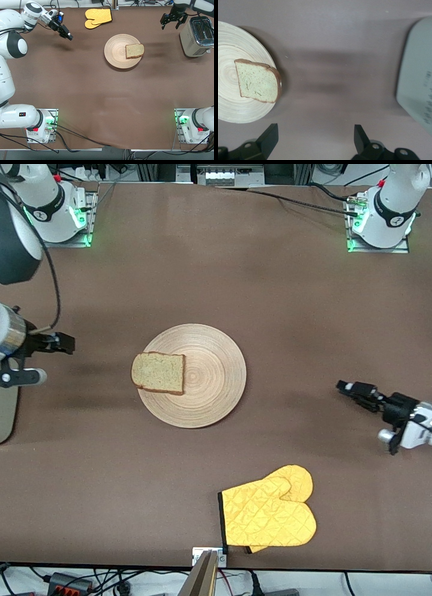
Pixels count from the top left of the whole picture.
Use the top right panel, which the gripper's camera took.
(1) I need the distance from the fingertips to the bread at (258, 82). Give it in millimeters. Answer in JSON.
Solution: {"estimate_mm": 273}
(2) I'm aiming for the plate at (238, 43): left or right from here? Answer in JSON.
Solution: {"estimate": "left"}
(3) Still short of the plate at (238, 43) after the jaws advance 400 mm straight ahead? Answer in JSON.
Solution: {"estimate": false}
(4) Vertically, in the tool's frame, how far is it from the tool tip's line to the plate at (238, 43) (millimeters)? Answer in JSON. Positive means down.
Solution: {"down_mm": -139}
